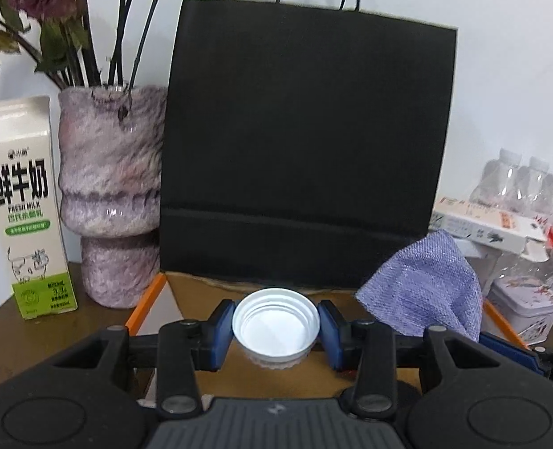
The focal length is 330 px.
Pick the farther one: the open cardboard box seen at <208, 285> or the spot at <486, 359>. The open cardboard box seen at <208, 285> is the farther one.
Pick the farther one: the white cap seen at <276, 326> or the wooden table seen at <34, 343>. The wooden table is the farther one.
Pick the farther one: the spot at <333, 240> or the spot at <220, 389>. The spot at <333, 240> is the farther one.
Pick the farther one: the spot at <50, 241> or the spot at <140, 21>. The spot at <140, 21> is the farther one.
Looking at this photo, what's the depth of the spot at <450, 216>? The camera is 12.0 inches from the spot at <450, 216>.
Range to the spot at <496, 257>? About 11.9 inches from the camera.
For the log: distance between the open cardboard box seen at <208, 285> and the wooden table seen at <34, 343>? Roughly 7.9 inches in a straight line.
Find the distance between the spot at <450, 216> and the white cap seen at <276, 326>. Around 10.0 inches, point to point.
